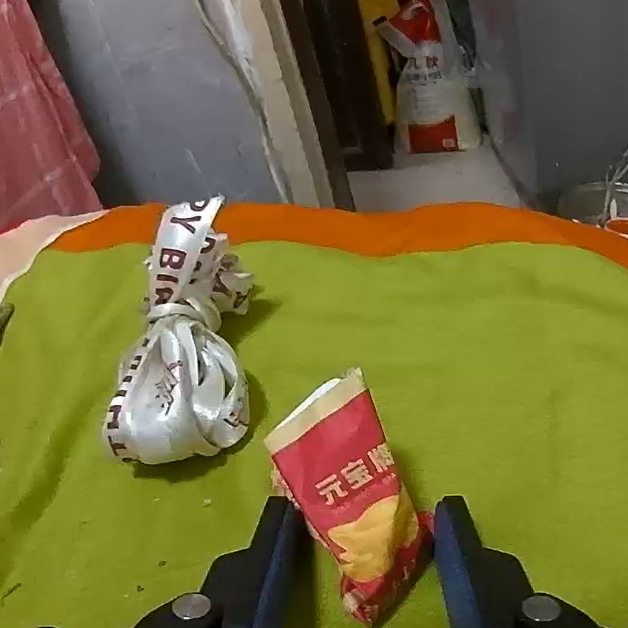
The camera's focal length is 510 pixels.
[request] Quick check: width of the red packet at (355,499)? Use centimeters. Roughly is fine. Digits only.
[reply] 2
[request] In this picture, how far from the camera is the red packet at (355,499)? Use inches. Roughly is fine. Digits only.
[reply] 4
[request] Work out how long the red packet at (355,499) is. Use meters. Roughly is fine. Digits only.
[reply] 0.05
